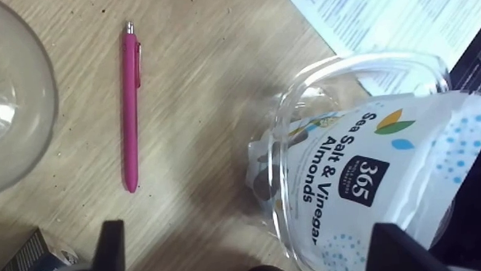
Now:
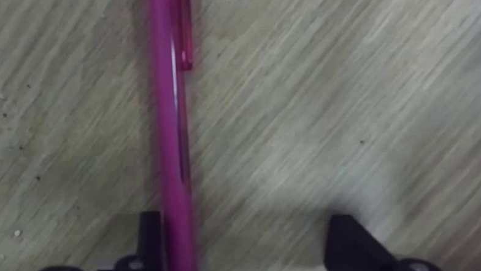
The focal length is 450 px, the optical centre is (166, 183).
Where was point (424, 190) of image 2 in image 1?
[221, 141]
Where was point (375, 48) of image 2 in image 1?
[206, 85]
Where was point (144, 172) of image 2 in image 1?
[116, 129]
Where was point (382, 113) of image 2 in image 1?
[208, 110]
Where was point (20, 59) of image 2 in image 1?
[65, 75]
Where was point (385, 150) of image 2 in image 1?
[208, 125]
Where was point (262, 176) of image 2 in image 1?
[163, 133]
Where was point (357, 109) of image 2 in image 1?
[199, 108]
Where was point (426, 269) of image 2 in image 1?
on the gripper
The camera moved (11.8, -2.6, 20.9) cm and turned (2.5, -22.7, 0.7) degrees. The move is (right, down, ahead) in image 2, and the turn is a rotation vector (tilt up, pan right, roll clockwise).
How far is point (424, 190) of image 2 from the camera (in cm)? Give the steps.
Same point in image 1: (221, 141)
Lens distortion: small
Corrected for the turn = (221, 141) rotated by (-2.5, 22.7, -0.7) degrees = (421, 155)
Disparity in y = 155 - 190 = -35 px
Pixels from centre = 155 - 183 = -28 px
Depth = (focal length * move down - pixels from centre * move ahead) / disparity = (450 * (-2.6) - (-28) * 20.9) / (-35) = (-1170 - (-585.2)) / (-35) = -584.8 / (-35) = 16.7 cm
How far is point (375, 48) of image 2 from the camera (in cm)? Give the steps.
Same point in image 1: (206, 85)
Lens distortion: small
Corrected for the turn = (206, 85) rotated by (-2.5, 22.7, -0.7) degrees = (400, 93)
Disparity in y = 93 - 48 = 45 px
Pixels from centre = 93 - 183 = -90 px
Depth = (focal length * move down - pixels from centre * move ahead) / disparity = (450 * (-2.6) - (-90) * 20.9) / 45 = (-1170 - (-1881)) / 45 = 711 / 45 = 15.8 cm
